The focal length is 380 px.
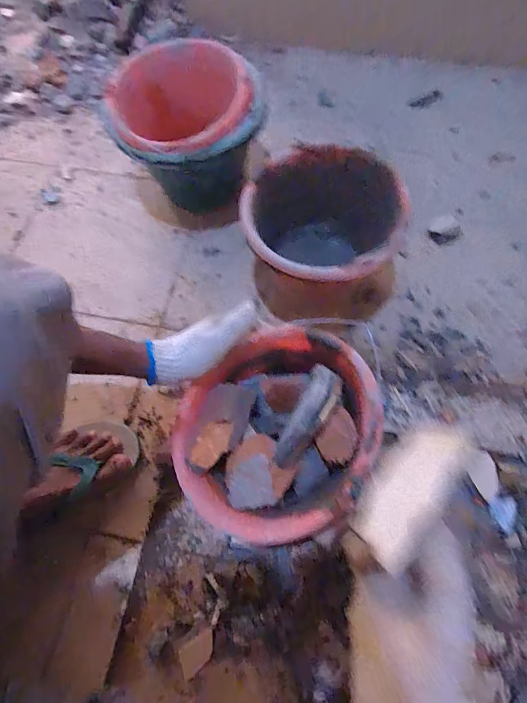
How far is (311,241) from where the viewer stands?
0.677 m

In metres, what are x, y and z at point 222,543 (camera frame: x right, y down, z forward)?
(-0.059, 0.277, 0.545)

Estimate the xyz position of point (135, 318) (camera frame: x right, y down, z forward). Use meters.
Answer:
(-0.228, -0.060, 0.675)

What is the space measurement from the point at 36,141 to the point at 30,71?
21.6 cm

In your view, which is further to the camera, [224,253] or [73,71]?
[73,71]

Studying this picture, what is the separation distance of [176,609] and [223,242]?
60.0 centimetres

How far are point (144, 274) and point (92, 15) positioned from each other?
0.744 m

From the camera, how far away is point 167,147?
57.8 centimetres

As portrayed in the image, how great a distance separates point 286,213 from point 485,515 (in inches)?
21.85

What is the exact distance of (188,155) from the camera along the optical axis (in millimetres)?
590

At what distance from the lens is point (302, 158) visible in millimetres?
587

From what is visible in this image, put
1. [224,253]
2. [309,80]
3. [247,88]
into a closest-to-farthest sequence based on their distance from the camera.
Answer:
1. [247,88]
2. [224,253]
3. [309,80]

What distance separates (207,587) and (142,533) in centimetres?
11.9

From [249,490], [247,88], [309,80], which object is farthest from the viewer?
[309,80]

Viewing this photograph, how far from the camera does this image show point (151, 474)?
56.5 centimetres

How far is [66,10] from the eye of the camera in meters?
0.967

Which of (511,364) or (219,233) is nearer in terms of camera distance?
(511,364)

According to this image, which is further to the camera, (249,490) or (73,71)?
(73,71)

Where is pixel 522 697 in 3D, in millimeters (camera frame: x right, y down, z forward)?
(321, 428, 467)

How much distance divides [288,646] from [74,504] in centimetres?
34.6

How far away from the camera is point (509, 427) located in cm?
58.3

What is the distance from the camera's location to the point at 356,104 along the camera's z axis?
0.854 m

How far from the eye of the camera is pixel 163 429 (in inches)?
23.55
